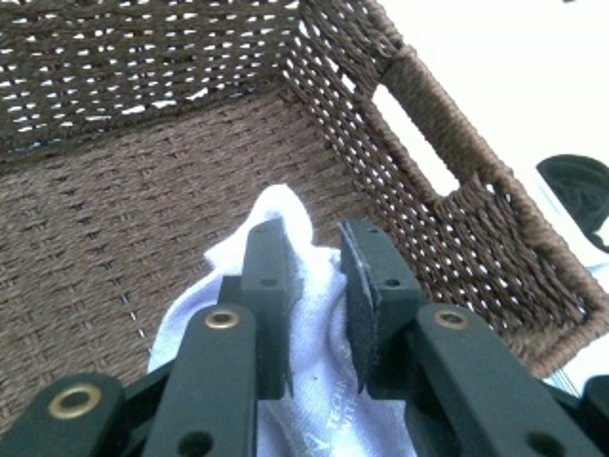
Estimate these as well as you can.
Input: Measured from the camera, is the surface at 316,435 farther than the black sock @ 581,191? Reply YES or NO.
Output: NO
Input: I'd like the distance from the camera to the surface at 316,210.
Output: The depth is 0.311 meters.
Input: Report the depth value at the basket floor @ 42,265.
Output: About 0.239 meters.
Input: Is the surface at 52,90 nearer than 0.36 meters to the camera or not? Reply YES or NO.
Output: YES
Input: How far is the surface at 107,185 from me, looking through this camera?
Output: That's 0.270 meters.
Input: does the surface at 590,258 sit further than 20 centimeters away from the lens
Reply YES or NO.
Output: YES
